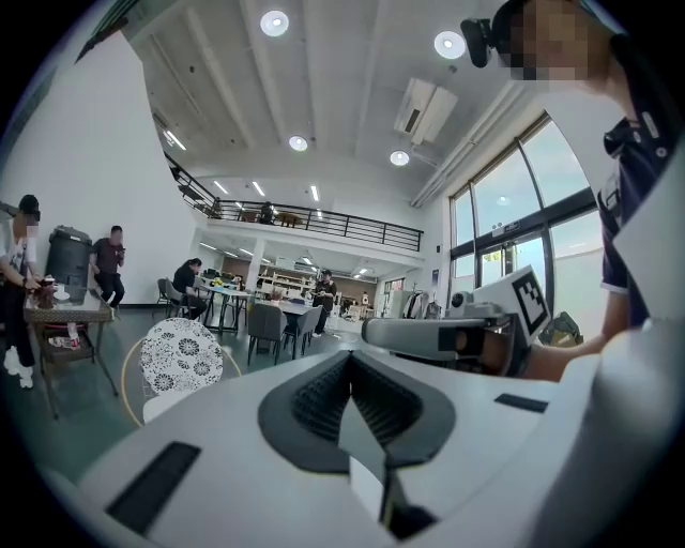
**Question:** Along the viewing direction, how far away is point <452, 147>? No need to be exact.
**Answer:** About 314cm from the camera.

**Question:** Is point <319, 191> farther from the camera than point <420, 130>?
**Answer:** Yes.

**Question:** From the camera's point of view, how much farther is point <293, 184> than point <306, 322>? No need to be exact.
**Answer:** About 277cm further away.

